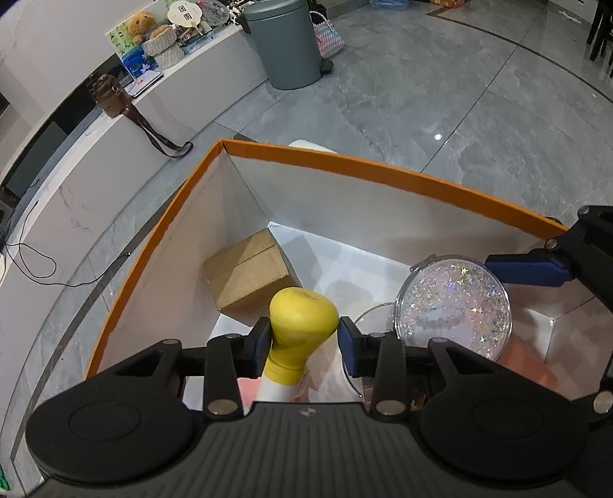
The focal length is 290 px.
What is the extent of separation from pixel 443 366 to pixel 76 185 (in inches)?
46.27

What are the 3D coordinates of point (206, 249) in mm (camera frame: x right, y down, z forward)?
(-76, -4, 206)

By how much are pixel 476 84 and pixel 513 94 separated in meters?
0.172

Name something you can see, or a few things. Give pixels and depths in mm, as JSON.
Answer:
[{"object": "cardboard carton", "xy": [247, 276], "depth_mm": 191}, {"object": "white bottle", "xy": [276, 387], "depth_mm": 146}, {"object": "orange-rimmed box", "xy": [383, 164], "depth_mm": 140}]

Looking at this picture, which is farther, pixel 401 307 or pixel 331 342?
pixel 331 342

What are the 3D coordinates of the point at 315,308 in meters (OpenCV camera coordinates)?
(0.004, 0.027, 0.144)

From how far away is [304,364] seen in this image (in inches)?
5.95

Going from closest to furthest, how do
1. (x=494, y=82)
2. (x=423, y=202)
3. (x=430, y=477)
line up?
(x=430, y=477) < (x=423, y=202) < (x=494, y=82)

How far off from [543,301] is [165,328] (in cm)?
28.9

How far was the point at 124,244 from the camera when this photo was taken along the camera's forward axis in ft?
2.985

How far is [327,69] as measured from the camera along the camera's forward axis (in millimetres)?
1038

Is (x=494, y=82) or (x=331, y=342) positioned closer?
(x=331, y=342)

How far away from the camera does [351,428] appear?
0.165 feet

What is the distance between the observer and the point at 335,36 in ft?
3.479

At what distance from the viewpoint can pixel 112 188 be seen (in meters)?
0.908

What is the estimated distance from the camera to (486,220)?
0.132m

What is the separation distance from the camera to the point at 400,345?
0.322 ft

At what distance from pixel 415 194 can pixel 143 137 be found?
3.610ft
